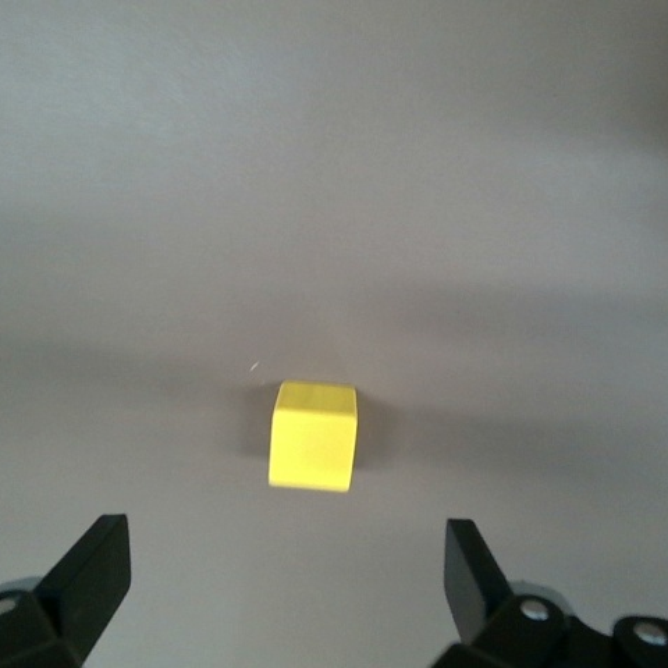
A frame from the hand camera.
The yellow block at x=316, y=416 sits 148 millimetres from the gripper's fingertips.
